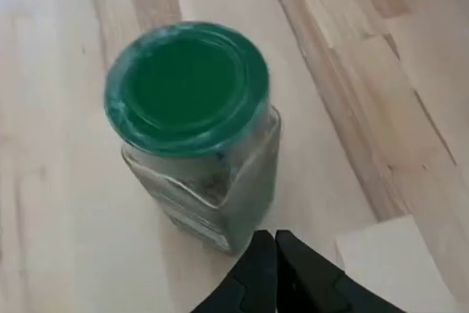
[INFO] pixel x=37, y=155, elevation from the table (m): 0.000
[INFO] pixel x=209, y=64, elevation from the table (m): 0.110
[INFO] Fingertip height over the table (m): 0.073
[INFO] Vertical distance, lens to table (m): 0.181
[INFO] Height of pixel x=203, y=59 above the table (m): 0.110
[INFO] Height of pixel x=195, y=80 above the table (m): 0.109
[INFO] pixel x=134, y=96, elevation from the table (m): 0.109
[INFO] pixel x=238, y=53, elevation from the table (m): 0.110
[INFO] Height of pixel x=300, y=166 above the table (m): 0.000
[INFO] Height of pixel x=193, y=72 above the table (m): 0.110
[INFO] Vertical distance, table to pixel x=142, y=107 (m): 0.109
